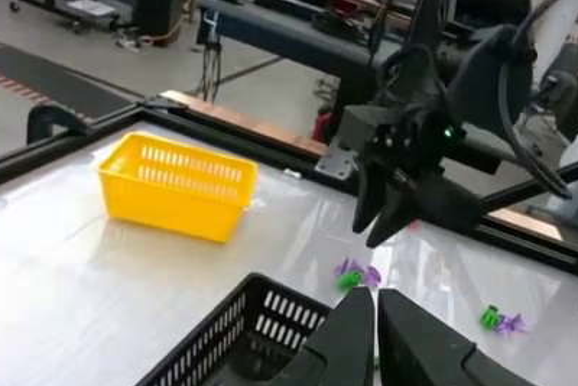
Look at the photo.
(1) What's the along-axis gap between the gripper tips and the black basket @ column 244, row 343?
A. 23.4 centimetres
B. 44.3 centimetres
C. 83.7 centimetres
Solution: A. 23.4 centimetres
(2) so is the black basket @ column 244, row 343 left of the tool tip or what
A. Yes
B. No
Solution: A. Yes
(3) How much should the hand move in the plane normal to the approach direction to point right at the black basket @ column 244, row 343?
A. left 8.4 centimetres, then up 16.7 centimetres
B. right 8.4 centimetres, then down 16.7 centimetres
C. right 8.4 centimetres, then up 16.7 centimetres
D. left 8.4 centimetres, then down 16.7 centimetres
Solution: D. left 8.4 centimetres, then down 16.7 centimetres
